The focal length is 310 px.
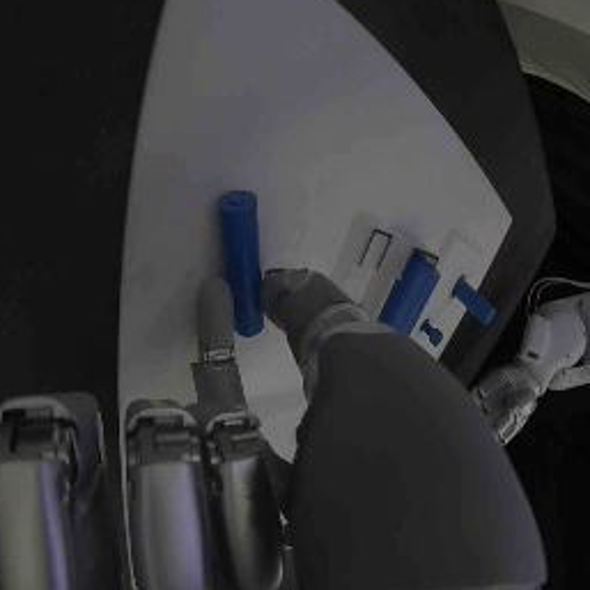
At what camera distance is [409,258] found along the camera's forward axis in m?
0.189

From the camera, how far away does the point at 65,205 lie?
8.6 cm

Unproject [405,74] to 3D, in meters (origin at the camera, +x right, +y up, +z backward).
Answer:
(0.057, 0.094, -0.146)

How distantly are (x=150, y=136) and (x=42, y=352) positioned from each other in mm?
78

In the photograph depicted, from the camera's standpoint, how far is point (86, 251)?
0.096 m

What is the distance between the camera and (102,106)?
0.081m

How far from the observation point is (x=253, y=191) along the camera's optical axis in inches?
5.00

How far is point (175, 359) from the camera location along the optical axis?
0.450ft

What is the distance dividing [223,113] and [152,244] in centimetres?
4.6

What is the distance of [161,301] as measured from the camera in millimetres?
121

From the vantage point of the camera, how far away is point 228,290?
0.431 ft

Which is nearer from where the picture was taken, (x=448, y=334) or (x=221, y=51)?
(x=221, y=51)

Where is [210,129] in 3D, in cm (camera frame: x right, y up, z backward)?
(-3.0, 4.9, -10.6)

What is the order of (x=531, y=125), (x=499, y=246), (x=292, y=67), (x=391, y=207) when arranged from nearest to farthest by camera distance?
(x=292, y=67) → (x=391, y=207) → (x=531, y=125) → (x=499, y=246)

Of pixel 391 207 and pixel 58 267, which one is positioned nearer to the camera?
pixel 58 267

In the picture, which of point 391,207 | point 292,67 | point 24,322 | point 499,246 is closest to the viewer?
point 24,322

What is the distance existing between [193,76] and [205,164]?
26 mm

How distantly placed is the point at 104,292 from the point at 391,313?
0.162 metres

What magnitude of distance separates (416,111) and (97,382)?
0.649 feet

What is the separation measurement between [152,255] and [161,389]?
5.7cm

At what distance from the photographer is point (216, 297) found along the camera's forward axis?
0.416 feet

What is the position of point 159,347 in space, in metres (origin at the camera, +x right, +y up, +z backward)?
(-0.061, -0.017, -0.129)
